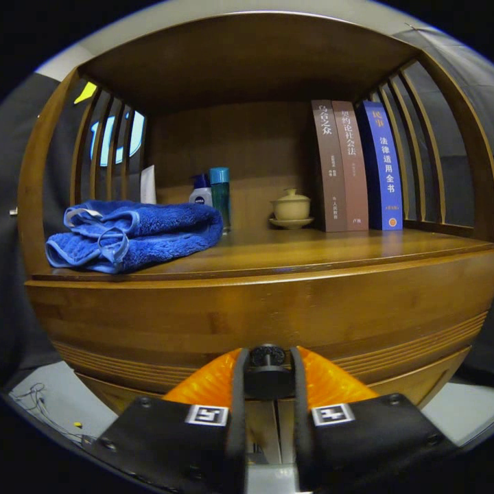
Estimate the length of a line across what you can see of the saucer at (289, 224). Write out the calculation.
True size ≈ 7.2 cm
Opposite edges: (271, 223), (310, 222)
Apparent size = √((310 − 271)² + (223 − 222)²) = 39 px
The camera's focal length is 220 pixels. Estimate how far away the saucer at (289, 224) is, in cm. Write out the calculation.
Distance from the camera = focal length × true size ÷ apparent size = 220 × 7.2 ÷ 39 = 40.6 cm
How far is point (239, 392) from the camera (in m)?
0.083
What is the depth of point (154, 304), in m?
0.135
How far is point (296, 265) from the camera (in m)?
0.156
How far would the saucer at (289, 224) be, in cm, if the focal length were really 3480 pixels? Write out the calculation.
Distance from the camera = focal length × true size ÷ apparent size = 3480 × 7.2 ÷ 39 = 642.5 cm
